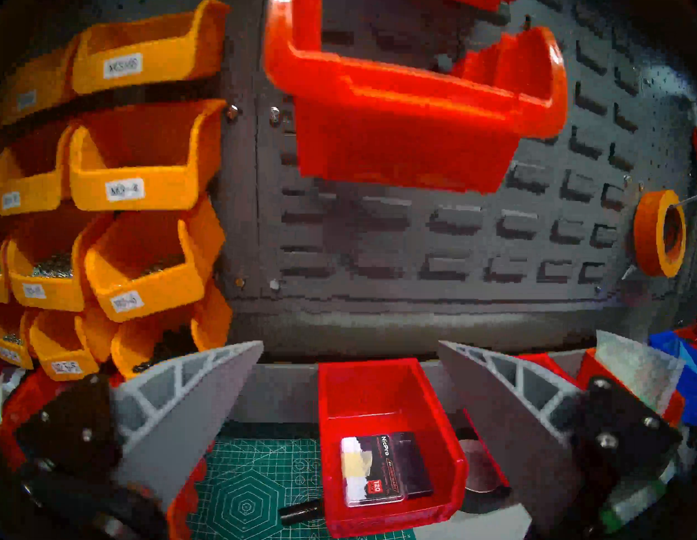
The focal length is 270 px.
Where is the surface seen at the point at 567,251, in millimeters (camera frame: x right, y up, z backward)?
(259, 22, -288)

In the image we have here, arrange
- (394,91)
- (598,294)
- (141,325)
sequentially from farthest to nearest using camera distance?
(598,294)
(141,325)
(394,91)

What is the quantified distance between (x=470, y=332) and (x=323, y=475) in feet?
0.763

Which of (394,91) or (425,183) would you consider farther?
(425,183)

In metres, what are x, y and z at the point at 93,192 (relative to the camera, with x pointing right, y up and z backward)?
(-0.155, 0.047, -0.137)

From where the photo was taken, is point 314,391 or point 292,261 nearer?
point 292,261

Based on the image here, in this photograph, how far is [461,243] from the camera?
0.879 ft

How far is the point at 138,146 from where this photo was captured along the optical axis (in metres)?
0.186

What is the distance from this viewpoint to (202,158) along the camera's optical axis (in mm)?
162

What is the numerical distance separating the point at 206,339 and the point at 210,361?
13.3 centimetres

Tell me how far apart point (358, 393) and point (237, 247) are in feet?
0.637

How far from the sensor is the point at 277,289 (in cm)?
26.5

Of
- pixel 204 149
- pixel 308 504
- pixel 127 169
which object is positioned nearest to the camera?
pixel 127 169

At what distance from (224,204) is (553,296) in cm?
38.3

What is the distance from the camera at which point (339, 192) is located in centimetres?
23.5

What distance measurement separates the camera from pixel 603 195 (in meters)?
0.268

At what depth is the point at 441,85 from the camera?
0.068m

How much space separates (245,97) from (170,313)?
20.6 cm

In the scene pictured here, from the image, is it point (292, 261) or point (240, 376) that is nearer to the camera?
point (240, 376)

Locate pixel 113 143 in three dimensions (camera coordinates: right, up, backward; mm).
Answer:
(-184, 100, -176)

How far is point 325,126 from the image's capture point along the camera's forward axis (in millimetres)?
79

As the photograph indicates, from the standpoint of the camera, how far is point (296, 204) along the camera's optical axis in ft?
0.766
